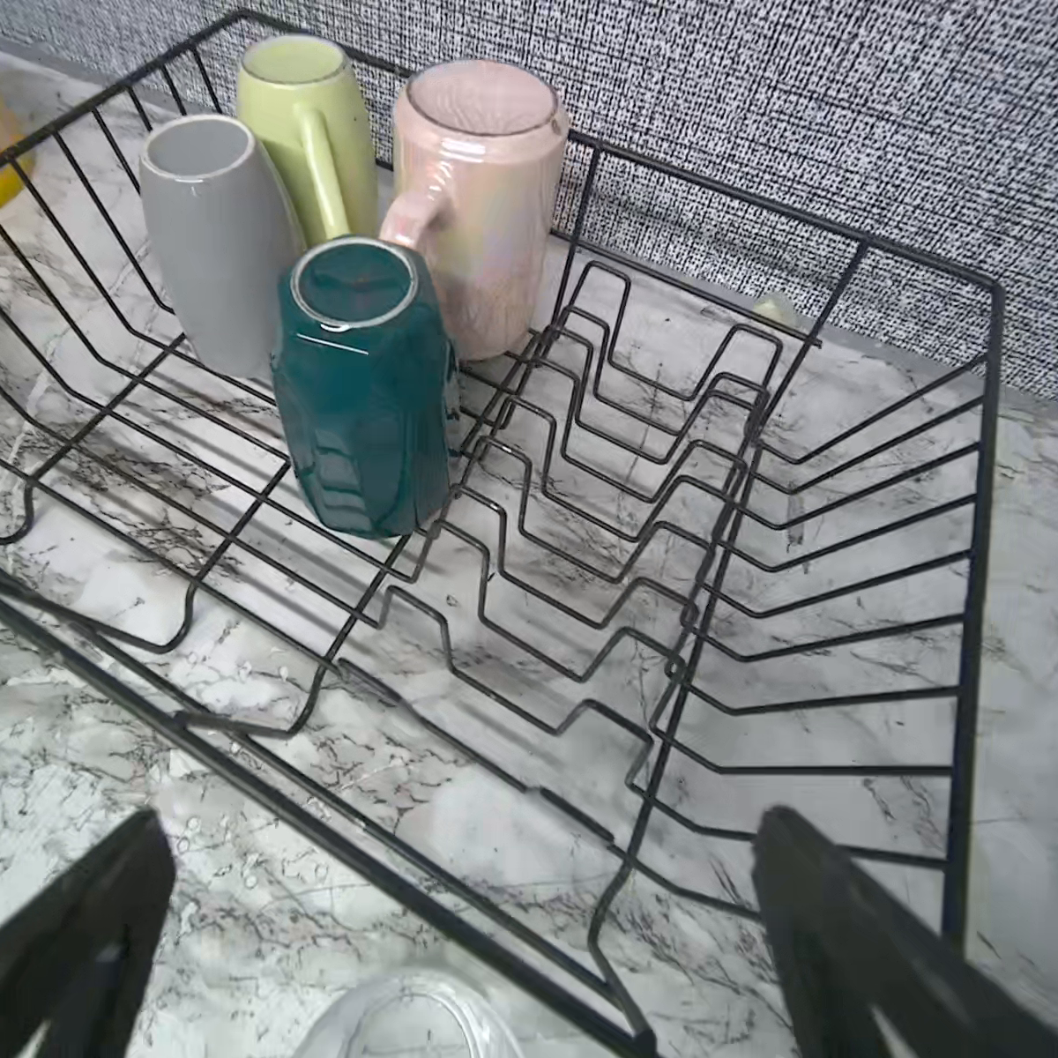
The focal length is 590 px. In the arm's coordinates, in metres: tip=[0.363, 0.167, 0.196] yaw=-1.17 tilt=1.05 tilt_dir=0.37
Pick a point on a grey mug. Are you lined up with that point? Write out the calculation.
Grey mug: pixel (215, 204)
Going straight down, the gripper lands at: (440, 899)
Gap right in the image ≈ -0.112 m
Gap up in the image ≈ 0.247 m
Image right, in the arm's axes = (cos(yaw), sin(yaw)) = (cos(-1.17), sin(-1.17)) = (0.390, -0.921)
Image up, in the arm's axes = (-sin(yaw), cos(yaw)) = (0.921, 0.390)
Move = gap right · image right + gap up · image up = -0.112 · (0.390, -0.921) + 0.247 · (0.921, 0.390) = (0.184, 0.199) m
Target = tip + move = (0.363, 0.167) + (0.184, 0.199) = (0.547, 0.366) m
Distance to move = √(0.184² + 0.199²) = 0.271 m
Lined up (within 0.02 m)? 0.271 ≥ 0.02, so no
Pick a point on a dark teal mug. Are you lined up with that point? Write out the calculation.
Dark teal mug: pixel (362, 361)
Going straight down, the gripper lands at: (440, 899)
Gap right in the image ≈ -0.034 m
Gap up in the image ≈ 0.144 m
Image right, in the arm's axes = (cos(yaw), sin(yaw)) = (cos(-1.17), sin(-1.17)) = (0.390, -0.921)
Image up, in the arm's axes = (-sin(yaw), cos(yaw)) = (0.921, 0.390)
Move = gap right · image right + gap up · image up = -0.034 · (0.390, -0.921) + 0.144 · (0.921, 0.390) = (0.119, 0.087) m
Target = tip + move = (0.363, 0.167) + (0.119, 0.087) = (0.482, 0.254) m
Distance to move = √(0.119² + 0.087²) = 0.147 m
Lined up (within 0.02 m)? 0.147 ≥ 0.02, so no
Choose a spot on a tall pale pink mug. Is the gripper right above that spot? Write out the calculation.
Tall pale pink mug: pixel (480, 115)
Going straight down, the gripper lands at: (440, 899)
Gap right in the image ≈ 0.008 m
Gap up in the image ≈ 0.279 m
Image right, in the arm's axes = (cos(yaw), sin(yaw)) = (cos(-1.17), sin(-1.17)) = (0.390, -0.921)
Image up, in the arm's axes = (-sin(yaw), cos(yaw)) = (0.921, 0.390)
Move = gap right · image right + gap up · image up = 0.008 · (0.390, -0.921) + 0.279 · (0.921, 0.390) = (0.260, 0.101) m
Target = tip + move = (0.363, 0.167) + (0.260, 0.101) = (0.623, 0.268) m
Distance to move = √(0.260² + 0.101²) = 0.279 m
Lined up (within 0.02 m)? 0.279 ≥ 0.02, so no
